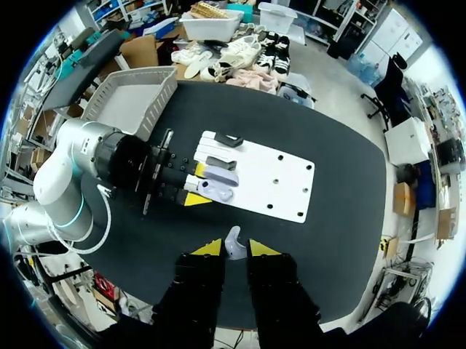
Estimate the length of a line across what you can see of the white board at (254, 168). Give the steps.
True size ≈ 15.8 cm
Edge pixels: (244, 208), (261, 145)
Size in the image = √((261 - 244)² + (208 - 145)²) = 65 px
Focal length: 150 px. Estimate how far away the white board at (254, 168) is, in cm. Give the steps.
Depth = focal length · true size / size in the image = 150 · 15.8 / 65 = 36.5 cm
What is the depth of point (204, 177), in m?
0.202
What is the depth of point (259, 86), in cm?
60.7
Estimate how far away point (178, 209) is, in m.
0.340
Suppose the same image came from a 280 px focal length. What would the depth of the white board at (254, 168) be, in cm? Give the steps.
Depth = focal length · true size / size in the image = 280 · 15.8 / 65 = 68.1 cm
